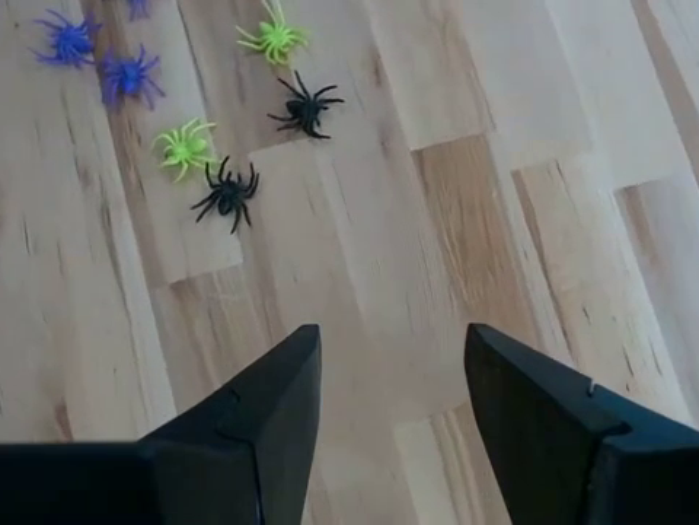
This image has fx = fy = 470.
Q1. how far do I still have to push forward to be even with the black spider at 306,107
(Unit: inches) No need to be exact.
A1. About 5 in.

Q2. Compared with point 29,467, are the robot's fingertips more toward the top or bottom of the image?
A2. The robot's fingertips are closer to the top edge than point 29,467.

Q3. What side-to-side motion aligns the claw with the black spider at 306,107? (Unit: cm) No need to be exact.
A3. 3 cm to the left to line up with the black spider at 306,107.

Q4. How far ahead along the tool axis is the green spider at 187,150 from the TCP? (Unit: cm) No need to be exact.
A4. 13 cm.

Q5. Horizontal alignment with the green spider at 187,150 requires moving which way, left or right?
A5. Left, that's it.

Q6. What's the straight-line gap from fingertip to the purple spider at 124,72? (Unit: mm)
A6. 196 mm from the fingertips.

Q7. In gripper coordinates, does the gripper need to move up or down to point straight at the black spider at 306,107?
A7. For pointing at the black spider at 306,107, the required vertical shift in the gripper frame is up.

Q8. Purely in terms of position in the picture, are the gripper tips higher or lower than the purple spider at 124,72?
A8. The gripper tips are lower in the picture.

